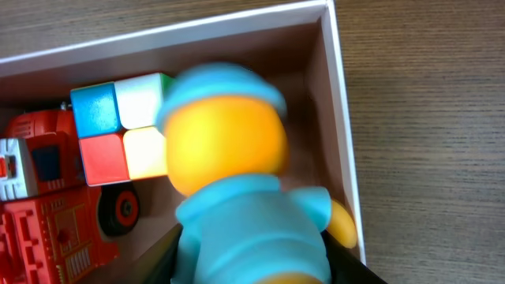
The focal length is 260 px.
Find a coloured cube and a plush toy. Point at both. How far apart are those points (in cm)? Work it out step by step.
Coloured cube: at (139, 90), depth ~ 12.2 cm
Plush toy: at (251, 240), depth ~ 6.3 cm
Offset in the image plane ~ 7.2 cm
Depth offset = 12.2 - 6.3 = 5.9 cm
Total distance = sqrt(offset in the image plane**2 + depth offset**2) = sqrt(7.2**2 + 5.9**2) = 9.3 cm
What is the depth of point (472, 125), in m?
0.152
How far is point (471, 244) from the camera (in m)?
0.156
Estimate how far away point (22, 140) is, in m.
0.117
